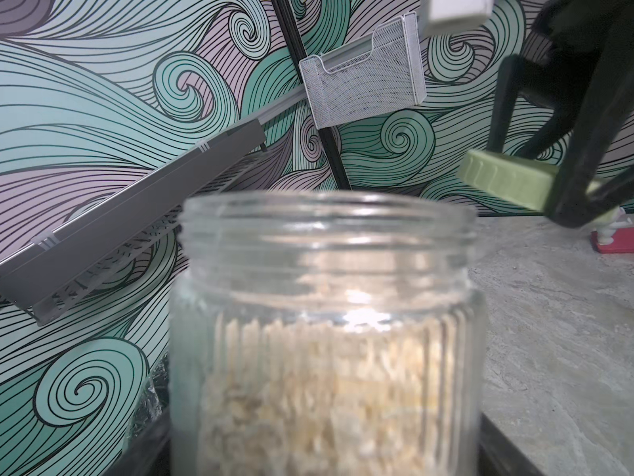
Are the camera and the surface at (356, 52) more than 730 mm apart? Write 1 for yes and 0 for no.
0

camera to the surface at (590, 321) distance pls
380 mm.

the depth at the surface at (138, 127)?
465 mm.

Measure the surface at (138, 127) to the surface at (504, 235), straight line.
733 mm.

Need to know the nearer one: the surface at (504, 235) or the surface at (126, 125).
The surface at (126, 125).

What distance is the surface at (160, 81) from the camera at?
487 mm.

